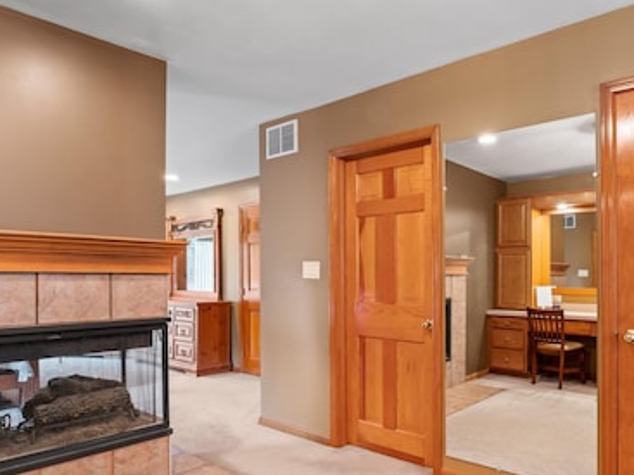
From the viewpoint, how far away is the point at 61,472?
8.31 feet

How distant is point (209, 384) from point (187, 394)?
498 mm

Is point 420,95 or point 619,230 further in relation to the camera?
point 420,95

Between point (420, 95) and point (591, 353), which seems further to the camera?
point (420, 95)

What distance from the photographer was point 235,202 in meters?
6.68

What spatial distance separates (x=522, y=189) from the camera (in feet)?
9.56

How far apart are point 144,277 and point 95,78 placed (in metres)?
1.13

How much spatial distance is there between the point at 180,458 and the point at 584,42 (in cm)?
342

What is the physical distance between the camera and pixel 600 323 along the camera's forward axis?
216 cm

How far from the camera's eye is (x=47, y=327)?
257 centimetres

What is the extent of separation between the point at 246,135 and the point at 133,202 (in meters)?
1.74

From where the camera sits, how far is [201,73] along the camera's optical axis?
134 inches

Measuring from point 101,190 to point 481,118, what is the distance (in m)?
2.16

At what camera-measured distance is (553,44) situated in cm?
246

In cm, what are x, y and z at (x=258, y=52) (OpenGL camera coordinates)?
(-30, 104, -303)

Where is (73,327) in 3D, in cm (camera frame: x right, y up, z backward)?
(-116, -46, -264)

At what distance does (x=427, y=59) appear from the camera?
294cm

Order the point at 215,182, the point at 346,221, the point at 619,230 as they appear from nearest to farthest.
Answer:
the point at 619,230 → the point at 346,221 → the point at 215,182

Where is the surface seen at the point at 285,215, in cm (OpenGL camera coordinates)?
(-21, 16, -396)

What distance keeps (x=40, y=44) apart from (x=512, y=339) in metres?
3.13

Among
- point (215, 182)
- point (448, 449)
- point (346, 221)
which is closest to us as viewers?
point (448, 449)

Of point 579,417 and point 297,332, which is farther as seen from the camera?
point 297,332

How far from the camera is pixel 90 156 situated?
3.01m
